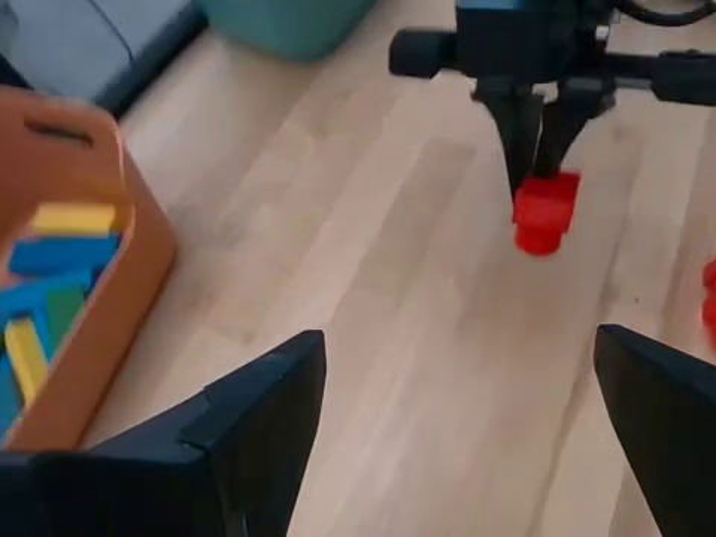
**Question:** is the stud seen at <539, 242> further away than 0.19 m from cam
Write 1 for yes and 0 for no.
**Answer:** 1

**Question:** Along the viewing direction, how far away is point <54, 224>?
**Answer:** The camera is 0.440 m from point <54, 224>.

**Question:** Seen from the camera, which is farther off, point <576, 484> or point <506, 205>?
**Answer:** Point <506, 205> is more distant.

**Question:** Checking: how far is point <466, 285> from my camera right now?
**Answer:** Close to 0.378 m.

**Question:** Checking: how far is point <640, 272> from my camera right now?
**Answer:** The depth is 0.362 m.

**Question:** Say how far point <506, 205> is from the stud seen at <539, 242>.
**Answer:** roughly 0.138 m

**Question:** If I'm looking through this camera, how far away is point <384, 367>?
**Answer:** About 0.358 m.

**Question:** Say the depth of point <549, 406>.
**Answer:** Point <549, 406> sits about 0.328 m away.

